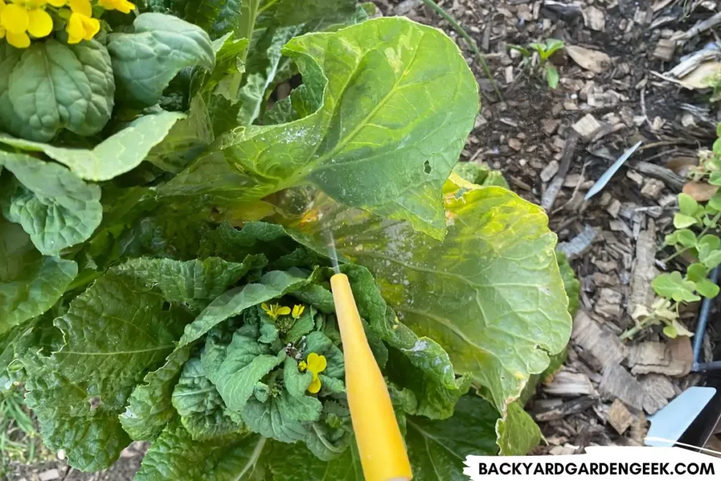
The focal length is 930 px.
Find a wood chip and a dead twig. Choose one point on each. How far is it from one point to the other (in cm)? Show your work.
Wood chip: at (643, 269), depth ≈ 79.7 cm
Dead twig: at (560, 172), depth ≈ 81.8 cm
Offset across the image ≈ 10.8 cm
Depth offset = 81.8 - 79.7 = 2.1 cm
Straight-line distance = √(offset across the image² + depth offset²) = √(10.8² + 2.1²) = 11.0 cm
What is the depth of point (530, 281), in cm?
66.6
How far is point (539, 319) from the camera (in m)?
0.66
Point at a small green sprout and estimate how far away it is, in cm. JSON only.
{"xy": [543, 57], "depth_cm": 82.1}
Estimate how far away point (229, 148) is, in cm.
60.2
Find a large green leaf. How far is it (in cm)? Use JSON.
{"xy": [358, 126], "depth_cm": 60.1}
